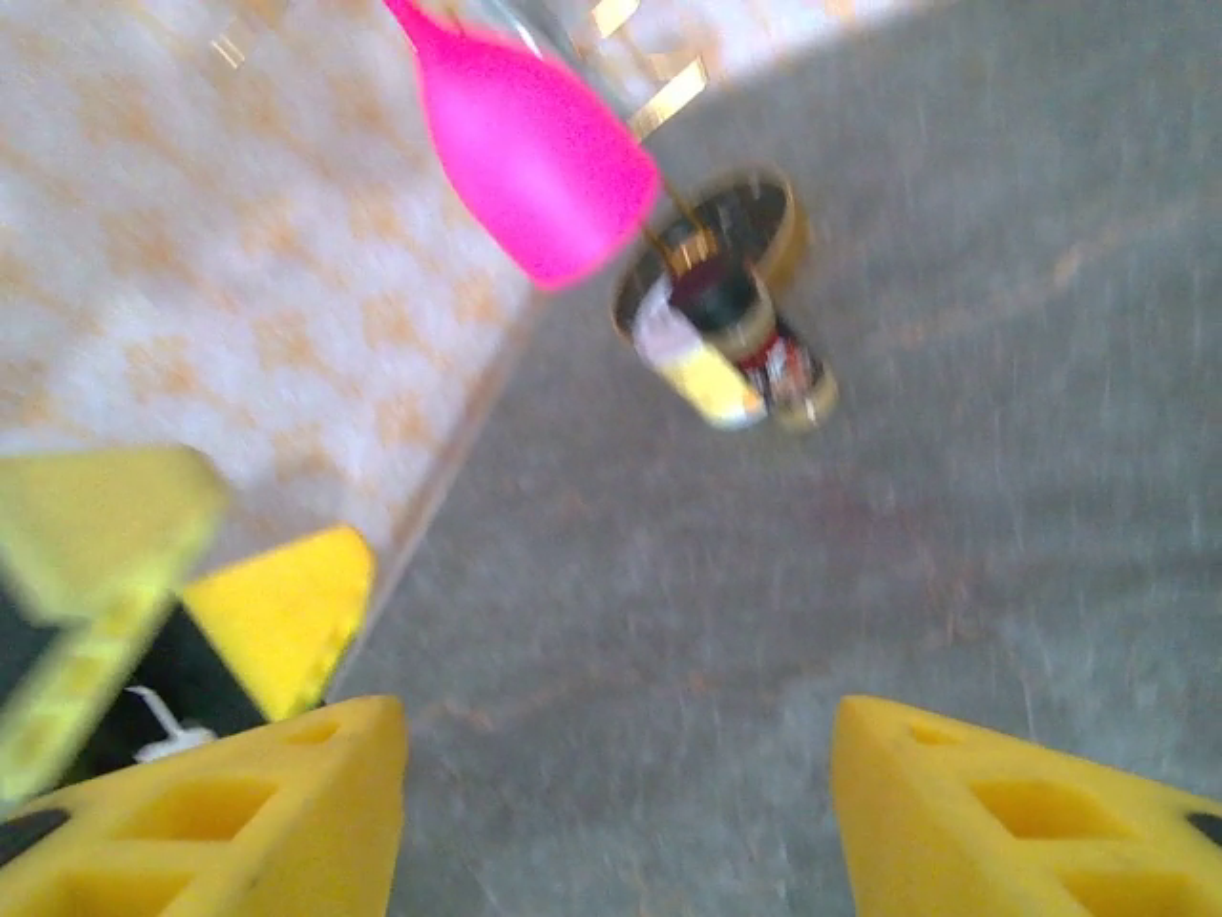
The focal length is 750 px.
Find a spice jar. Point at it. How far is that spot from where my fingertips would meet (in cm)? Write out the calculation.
Where the fingertips would meet: pixel (621, 733), depth ≈ 9.3 cm
Spice jar: pixel (718, 295), depth ≈ 34.6 cm
Forward = object depth - fingertip depth = 34.6 - 9.3 = 25.3 cm
Right of the fingertips ≈ 4.6 cm
Down from the fingertips ≈ -10.8 cm
Straight-line distance = √(forward² + right² + down²) = √(25.3² + 4.6² + (-10.8)²) = 27.9 cm
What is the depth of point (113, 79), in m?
0.541
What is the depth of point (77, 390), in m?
0.537
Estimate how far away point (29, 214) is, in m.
0.514
